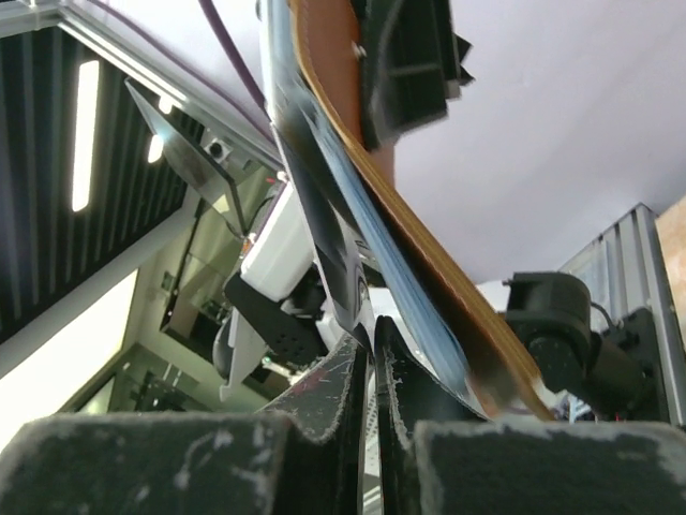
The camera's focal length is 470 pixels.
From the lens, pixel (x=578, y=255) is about 69 centimetres away.
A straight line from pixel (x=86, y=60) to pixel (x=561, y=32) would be 284 centimetres long.
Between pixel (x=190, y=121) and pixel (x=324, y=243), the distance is 77 centimetres.
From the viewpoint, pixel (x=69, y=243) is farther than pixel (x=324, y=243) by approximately 361 centimetres.
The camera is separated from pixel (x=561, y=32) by 53 centimetres.
